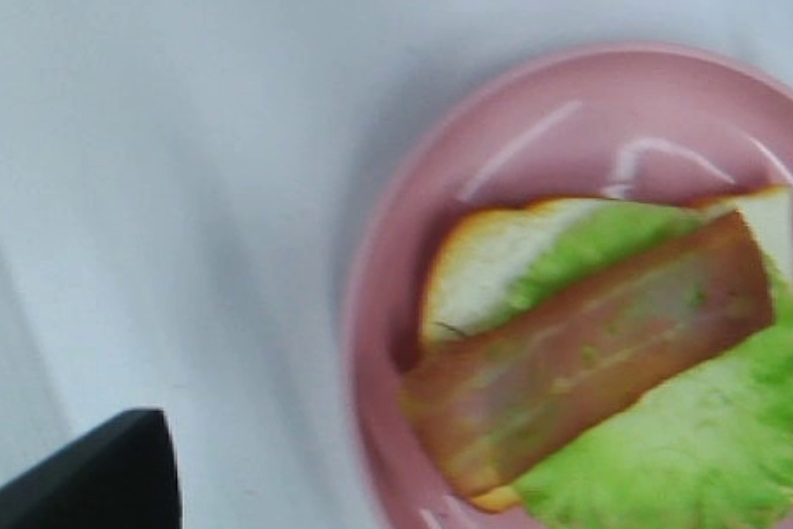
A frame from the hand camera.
The brown bacon strip has a width of 42 mm.
From one end to the other, the brown bacon strip is roughly 123 mm.
The distance from the camera to the brown bacon strip comes out to 259 mm.
